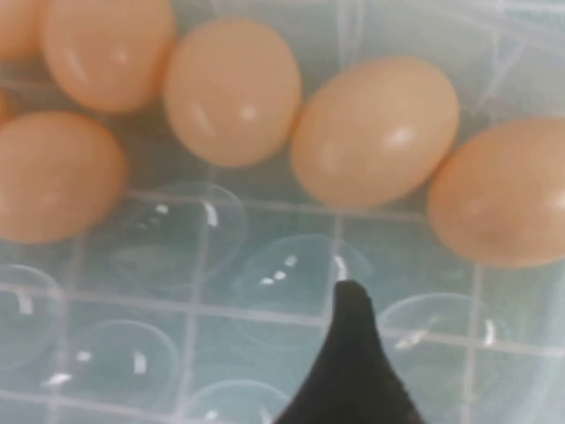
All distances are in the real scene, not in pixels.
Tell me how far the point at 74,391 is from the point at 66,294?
37mm

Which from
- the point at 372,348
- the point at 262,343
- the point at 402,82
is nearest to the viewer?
the point at 372,348

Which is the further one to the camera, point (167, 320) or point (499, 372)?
point (167, 320)

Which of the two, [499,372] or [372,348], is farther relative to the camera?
[499,372]

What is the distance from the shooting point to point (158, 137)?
0.21 metres

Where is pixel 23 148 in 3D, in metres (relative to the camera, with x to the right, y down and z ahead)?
(-0.082, -0.023, 0.175)

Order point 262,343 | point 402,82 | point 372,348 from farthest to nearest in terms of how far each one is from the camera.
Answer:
1. point 262,343
2. point 402,82
3. point 372,348

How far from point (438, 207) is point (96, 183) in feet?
0.36

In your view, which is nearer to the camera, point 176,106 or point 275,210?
point 176,106

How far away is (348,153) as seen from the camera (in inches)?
6.48

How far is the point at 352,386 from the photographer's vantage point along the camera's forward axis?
0.07 metres

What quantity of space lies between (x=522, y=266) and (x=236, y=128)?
0.10 metres

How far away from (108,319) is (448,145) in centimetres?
13.7

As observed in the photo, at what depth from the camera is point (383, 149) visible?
15.9 cm

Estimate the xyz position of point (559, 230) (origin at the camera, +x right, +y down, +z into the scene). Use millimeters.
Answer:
(77, 4, 145)

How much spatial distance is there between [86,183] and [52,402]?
89 millimetres

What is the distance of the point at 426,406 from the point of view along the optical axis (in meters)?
0.07

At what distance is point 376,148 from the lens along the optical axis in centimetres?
16.0

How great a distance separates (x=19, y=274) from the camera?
0.21m

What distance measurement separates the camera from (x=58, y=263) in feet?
0.69

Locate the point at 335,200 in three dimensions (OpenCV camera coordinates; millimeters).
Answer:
(20, -6, 176)

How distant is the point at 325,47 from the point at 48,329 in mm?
151

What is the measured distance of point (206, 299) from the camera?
19.8cm
